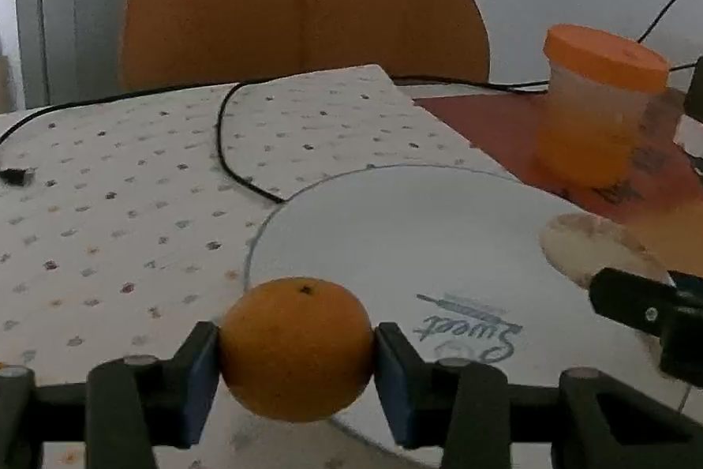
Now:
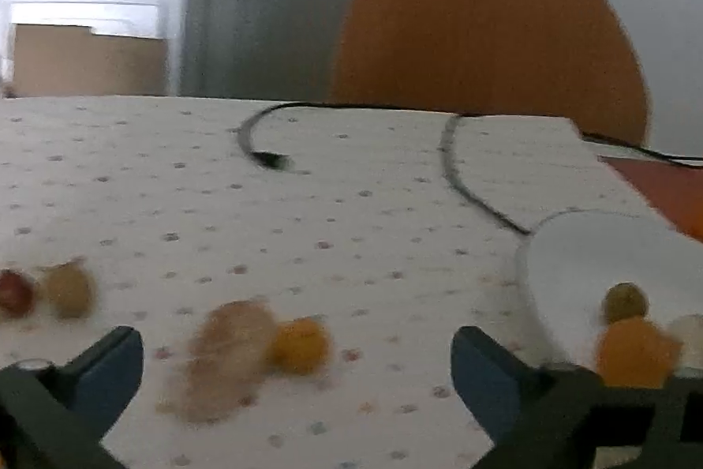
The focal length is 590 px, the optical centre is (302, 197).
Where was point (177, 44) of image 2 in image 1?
[17, 58]
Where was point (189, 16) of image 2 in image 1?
[23, 28]
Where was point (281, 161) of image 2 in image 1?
[26, 176]
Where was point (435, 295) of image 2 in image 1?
[171, 305]
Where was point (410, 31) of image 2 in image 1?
[201, 3]
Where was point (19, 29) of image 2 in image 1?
out of view
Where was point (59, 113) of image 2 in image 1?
out of view
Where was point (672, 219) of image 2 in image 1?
[507, 157]
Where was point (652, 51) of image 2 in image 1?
out of view
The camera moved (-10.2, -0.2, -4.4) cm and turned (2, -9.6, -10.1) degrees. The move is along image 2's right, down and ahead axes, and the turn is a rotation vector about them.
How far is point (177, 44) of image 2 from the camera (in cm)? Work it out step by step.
In image 1: (17, 58)
Lens distortion: too large to triangulate
Estimated depth ≈ 168.0 cm
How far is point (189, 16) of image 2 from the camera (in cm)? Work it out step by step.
In image 1: (23, 28)
Lens distortion: too large to triangulate
Estimated depth ≈ 164.2 cm
